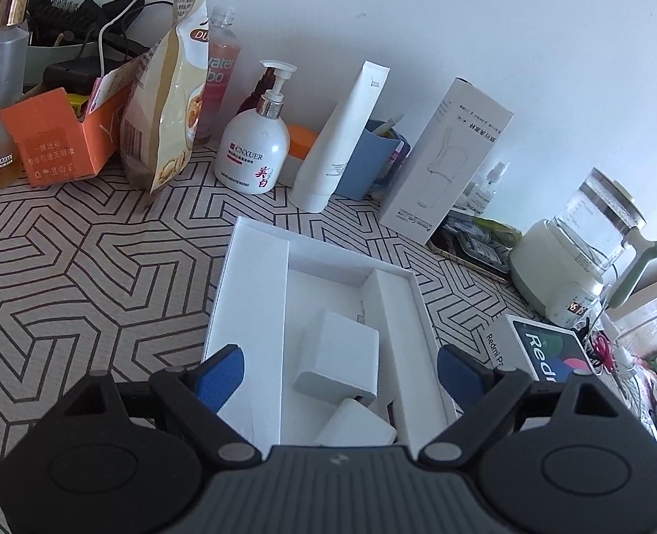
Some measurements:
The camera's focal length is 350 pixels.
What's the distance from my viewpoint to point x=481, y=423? Looks like 0.065 m.
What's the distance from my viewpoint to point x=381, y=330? Looks like 0.273 m.
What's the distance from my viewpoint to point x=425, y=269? Looks like 0.420 m.
